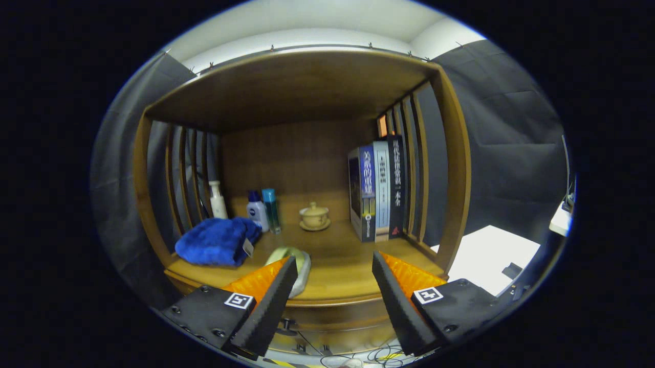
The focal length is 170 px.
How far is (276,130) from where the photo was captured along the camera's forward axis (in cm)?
51.3

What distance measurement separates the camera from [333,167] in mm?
543

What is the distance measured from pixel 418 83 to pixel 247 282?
407mm

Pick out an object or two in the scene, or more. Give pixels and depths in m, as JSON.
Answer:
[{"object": "folded blue towel", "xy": [217, 242], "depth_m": 0.279}, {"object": "saucer", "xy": [317, 229], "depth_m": 0.472}, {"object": "wooden cabinet", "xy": [455, 168], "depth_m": 0.188}, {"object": "white pump bottle", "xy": [217, 200], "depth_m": 0.431}, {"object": "slim teal bottle", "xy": [271, 208], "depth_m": 0.462}]

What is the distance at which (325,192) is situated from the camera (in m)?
0.55

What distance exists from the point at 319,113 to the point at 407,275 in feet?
1.58

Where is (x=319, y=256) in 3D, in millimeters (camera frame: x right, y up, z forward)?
(-28, -161, 333)

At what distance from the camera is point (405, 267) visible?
0.10 metres

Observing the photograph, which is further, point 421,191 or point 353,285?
point 421,191

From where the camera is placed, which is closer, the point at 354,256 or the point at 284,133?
the point at 354,256

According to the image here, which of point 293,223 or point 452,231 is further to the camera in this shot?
point 293,223

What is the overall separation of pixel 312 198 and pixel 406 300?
1.653 feet

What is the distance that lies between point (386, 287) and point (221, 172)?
0.62 meters

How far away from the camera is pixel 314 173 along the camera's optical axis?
0.54 m

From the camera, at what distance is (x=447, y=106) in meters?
0.17

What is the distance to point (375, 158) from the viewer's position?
0.35 meters

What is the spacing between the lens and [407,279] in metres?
0.09

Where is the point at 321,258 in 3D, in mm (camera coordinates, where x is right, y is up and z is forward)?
(-22, -162, 324)
